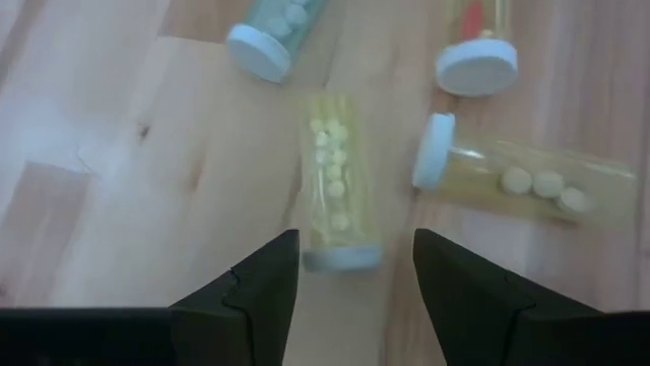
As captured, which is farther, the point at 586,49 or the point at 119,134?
the point at 119,134

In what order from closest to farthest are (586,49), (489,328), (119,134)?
(489,328), (586,49), (119,134)

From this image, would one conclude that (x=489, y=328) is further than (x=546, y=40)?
No

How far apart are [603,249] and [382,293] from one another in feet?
0.255

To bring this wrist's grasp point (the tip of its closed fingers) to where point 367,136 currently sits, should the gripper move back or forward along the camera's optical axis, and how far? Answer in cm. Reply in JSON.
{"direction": "forward", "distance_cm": 2.5}

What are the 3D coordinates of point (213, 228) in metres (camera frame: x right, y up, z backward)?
(-0.046, -0.018, -0.135)

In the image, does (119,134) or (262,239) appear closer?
(262,239)

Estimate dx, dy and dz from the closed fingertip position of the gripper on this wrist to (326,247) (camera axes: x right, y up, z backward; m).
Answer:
(-0.010, -0.004, -0.009)

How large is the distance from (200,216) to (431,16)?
12.9 centimetres

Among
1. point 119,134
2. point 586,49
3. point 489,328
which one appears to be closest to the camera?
point 489,328

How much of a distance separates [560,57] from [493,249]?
0.081 m

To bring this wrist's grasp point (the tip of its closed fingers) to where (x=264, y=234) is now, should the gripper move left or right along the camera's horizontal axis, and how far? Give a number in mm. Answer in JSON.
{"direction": "left", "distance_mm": 35}

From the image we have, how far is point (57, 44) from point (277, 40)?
0.127 metres

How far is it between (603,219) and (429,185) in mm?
64

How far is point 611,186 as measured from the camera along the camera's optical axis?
4.59 inches

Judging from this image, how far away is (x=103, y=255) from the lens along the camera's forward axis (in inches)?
5.52

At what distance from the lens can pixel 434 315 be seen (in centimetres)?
9.1

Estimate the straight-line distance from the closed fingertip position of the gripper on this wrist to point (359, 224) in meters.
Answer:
0.013

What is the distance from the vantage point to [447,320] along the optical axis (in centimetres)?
8.3

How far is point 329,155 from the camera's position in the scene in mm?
131

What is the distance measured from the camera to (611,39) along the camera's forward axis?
0.418 feet

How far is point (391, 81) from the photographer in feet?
0.450

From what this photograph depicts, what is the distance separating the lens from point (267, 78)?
0.469 ft

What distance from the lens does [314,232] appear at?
0.121 m

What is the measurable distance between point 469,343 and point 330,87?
106 millimetres

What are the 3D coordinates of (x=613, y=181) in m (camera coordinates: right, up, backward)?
(0.103, 0.001, -0.117)

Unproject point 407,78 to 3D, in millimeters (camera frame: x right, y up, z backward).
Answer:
(34, 44, -136)
